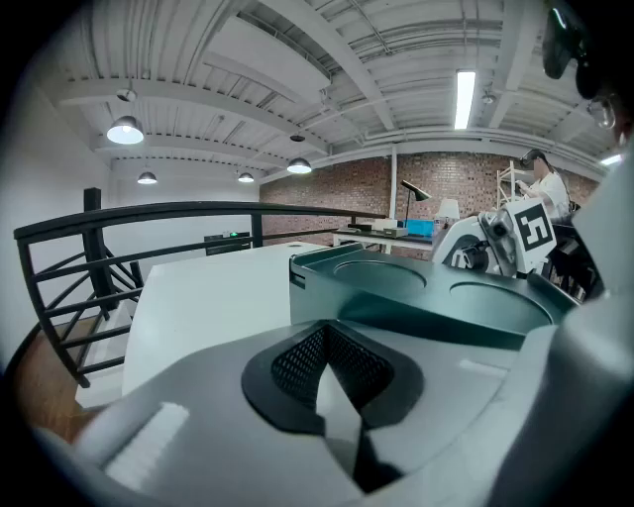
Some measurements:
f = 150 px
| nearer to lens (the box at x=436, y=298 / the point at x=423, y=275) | box at x=436, y=298 |
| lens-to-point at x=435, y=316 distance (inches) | 2.6 |
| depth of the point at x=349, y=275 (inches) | 4.9 |
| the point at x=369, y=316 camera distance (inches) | 3.8 |
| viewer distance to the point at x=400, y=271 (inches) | 5.4 |
